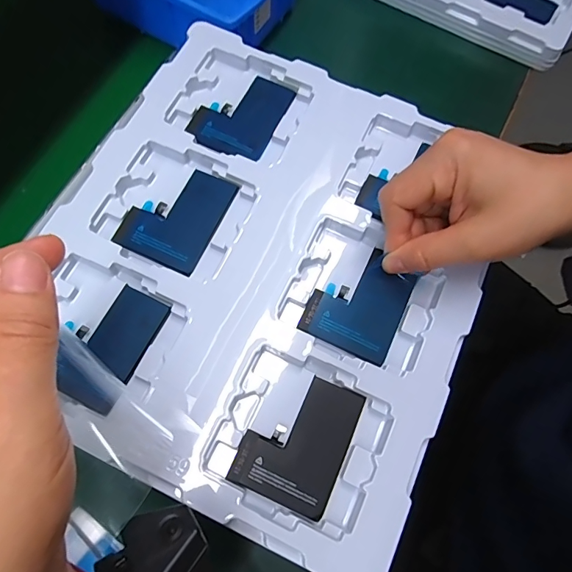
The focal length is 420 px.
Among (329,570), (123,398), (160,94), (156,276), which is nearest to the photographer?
(329,570)

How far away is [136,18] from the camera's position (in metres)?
0.433

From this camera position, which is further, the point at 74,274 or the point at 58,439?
the point at 74,274

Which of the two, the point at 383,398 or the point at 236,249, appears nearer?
the point at 383,398

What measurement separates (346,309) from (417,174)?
9.2 cm

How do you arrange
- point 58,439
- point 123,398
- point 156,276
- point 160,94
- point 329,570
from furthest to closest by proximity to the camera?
point 160,94 → point 156,276 → point 123,398 → point 329,570 → point 58,439

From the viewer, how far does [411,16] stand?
19.23 inches

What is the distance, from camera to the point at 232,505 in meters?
0.225

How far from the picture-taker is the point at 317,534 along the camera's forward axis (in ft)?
0.734

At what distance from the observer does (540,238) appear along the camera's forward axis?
23.4cm

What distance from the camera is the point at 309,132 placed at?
12.66 inches

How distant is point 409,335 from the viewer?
0.276 meters

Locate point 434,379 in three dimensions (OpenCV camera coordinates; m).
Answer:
(0.091, 0.058, 0.259)

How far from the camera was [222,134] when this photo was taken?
0.319 meters

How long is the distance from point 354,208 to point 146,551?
235mm

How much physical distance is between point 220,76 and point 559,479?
36.4cm

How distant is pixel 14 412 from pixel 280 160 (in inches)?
9.80

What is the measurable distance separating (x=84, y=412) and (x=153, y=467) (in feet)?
0.171

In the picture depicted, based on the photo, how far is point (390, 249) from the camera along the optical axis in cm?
26.9

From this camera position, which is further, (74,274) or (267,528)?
(74,274)

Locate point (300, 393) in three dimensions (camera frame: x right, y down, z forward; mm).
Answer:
(9, 68, 260)

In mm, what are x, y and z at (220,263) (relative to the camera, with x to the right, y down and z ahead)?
(-43, -14, 277)

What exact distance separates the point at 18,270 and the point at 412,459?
0.221 meters
